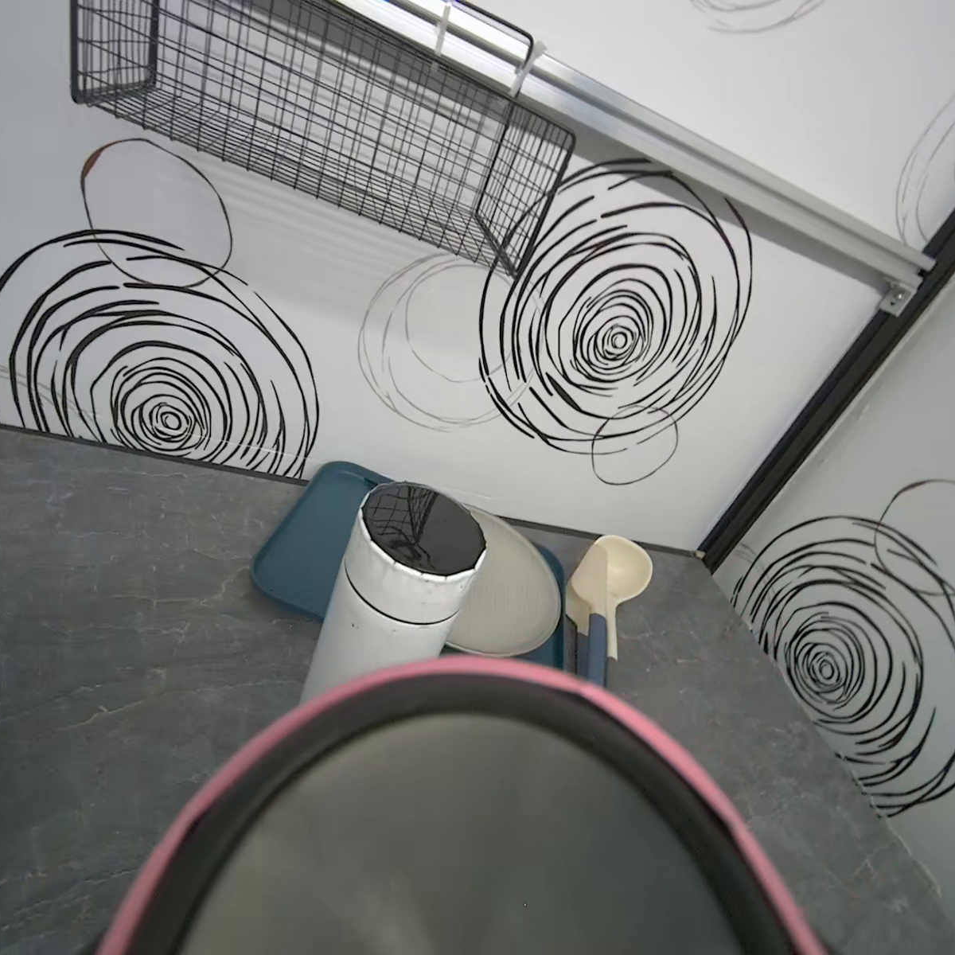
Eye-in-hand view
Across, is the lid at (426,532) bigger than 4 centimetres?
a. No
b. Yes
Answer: b
